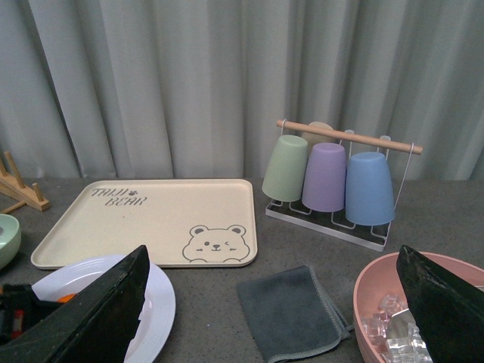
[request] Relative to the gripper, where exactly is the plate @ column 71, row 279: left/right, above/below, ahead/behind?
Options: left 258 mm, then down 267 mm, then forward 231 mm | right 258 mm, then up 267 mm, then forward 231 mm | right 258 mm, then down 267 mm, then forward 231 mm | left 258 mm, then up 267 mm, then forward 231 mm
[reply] left 258 mm, then down 267 mm, then forward 231 mm
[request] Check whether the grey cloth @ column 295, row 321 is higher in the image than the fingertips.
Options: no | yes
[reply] no
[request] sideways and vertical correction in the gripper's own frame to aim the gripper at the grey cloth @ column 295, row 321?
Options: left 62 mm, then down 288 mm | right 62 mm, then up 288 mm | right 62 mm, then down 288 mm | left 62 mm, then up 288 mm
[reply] right 62 mm, then down 288 mm
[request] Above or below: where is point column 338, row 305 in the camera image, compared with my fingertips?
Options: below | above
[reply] below
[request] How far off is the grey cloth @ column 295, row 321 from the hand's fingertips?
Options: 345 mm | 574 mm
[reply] 345 mm
